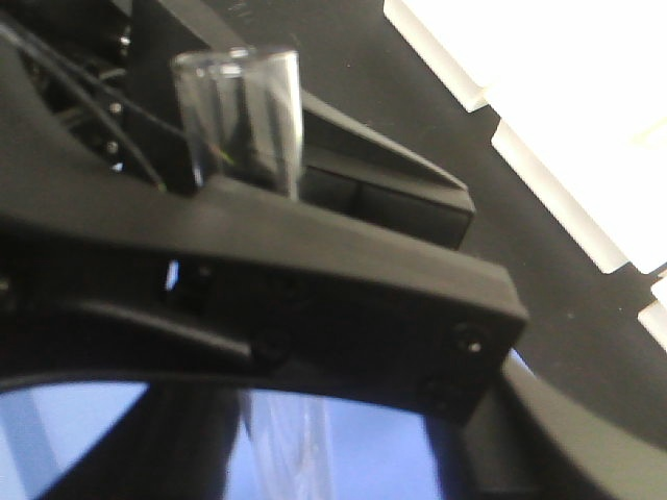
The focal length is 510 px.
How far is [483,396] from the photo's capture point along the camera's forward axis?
0.076m

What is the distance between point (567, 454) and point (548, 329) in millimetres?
302

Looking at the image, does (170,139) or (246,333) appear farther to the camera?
(170,139)

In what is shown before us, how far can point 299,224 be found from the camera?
66 mm

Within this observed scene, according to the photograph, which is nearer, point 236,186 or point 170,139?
point 236,186

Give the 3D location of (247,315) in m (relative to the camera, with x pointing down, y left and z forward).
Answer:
(0.010, 0.010, 0.063)

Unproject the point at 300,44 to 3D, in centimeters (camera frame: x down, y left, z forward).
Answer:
(-16.3, 2.8, 43.8)

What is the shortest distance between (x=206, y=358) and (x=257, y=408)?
0.152 feet

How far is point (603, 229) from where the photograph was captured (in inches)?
12.42

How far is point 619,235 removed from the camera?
321 mm

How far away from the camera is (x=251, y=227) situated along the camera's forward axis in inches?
2.43

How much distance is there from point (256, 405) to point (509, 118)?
11.68 inches

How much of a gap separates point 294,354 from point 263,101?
49 mm

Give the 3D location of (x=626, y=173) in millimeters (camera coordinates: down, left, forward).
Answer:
(-46, -215, 380)

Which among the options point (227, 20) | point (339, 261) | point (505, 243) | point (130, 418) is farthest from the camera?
point (227, 20)

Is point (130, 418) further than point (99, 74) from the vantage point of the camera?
No

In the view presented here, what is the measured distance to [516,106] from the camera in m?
0.355

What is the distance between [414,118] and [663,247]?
0.200 meters

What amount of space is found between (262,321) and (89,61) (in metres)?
0.107

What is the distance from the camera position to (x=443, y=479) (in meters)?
0.093

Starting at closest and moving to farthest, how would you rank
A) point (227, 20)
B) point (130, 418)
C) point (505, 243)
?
point (130, 418)
point (505, 243)
point (227, 20)

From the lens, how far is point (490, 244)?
37.0 cm

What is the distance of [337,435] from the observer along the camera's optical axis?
29.9cm
